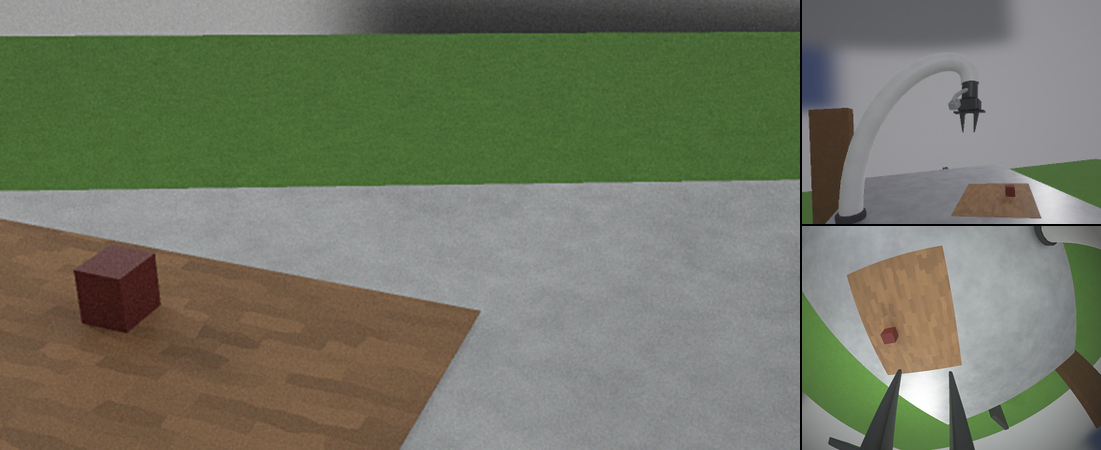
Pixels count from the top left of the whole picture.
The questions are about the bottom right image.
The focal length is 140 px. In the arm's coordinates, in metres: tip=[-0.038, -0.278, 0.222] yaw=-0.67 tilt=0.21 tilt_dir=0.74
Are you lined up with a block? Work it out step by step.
Block: at (889, 335)
Where the gripper would land: (931, 300)
Offset right in the picture ≈ -0.103 m
Offset up in the picture ≈ -0.081 m
Picture right, in the arm's axes = (cos(yaw), sin(yaw)) = (cos(-0.67), sin(-0.67)) = (0.784, -0.621)
Picture up, in the arm's axes = (-sin(yaw), cos(yaw)) = (0.621, 0.784)
Move = offset right × picture right + offset up × picture up = -0.103 × (0.784, -0.621) + (-0.081) × (0.621, 0.784) = (-0.131, 0.000) m
New position = tip + move = (-0.038, -0.278) + (-0.131, 0.000) = (-0.169, -0.278) m
Length of the move = √((-0.131)² + 0.000²) = 0.131 m
Lined up (within 0.02 m)? 0.131 ≥ 0.02, so no
